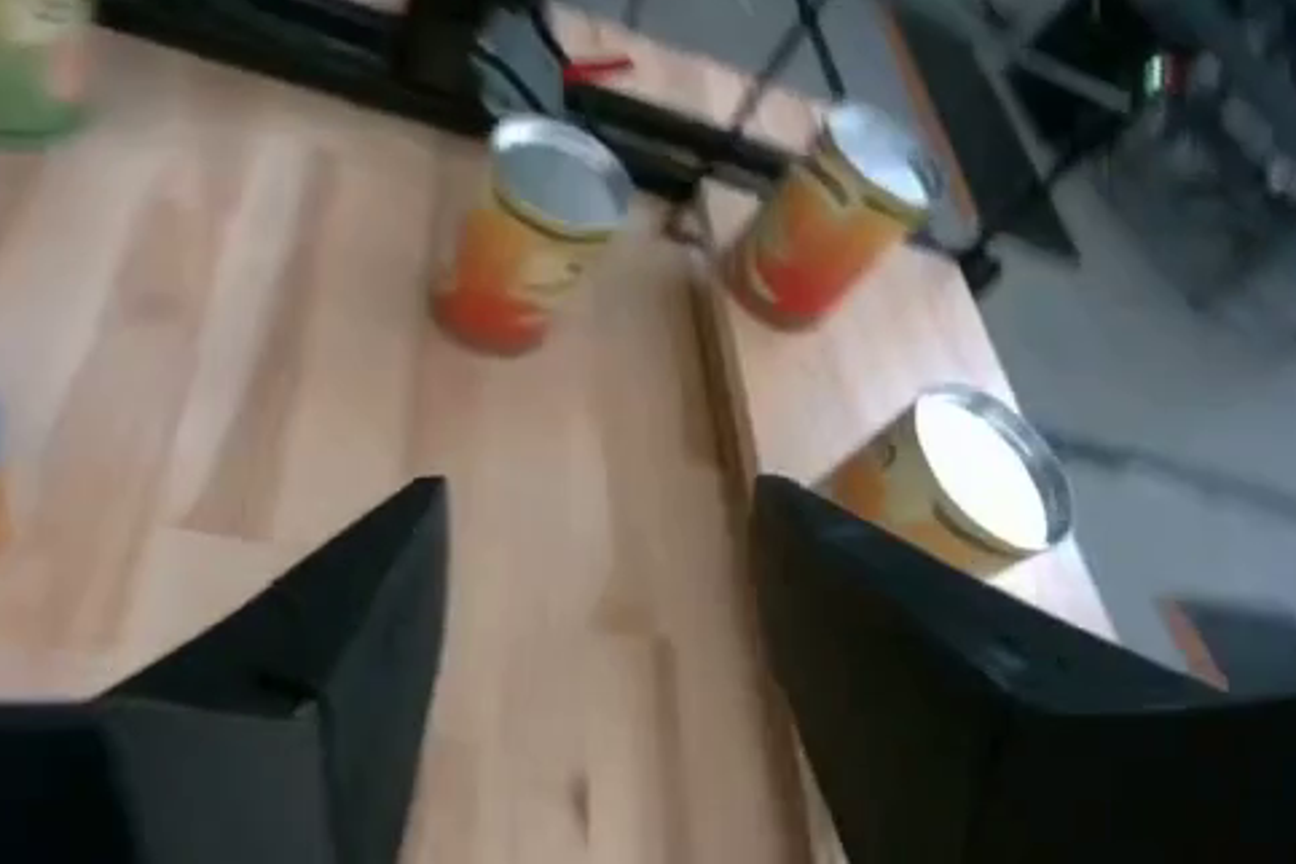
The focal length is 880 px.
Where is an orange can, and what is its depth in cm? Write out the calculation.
Location: (849, 205)
Edges: (769, 320), (900, 130)
Span in pixels = √((900 - 769)² + (320 - 130)²) = 231 px
Real span ≈ 11.0 cm
Distance = focal length × real span / span in pixels = 880 × 11.0 / 231 = 41.9 cm
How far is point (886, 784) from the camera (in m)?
0.075
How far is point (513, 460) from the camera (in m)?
0.406
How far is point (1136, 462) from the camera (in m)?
2.073
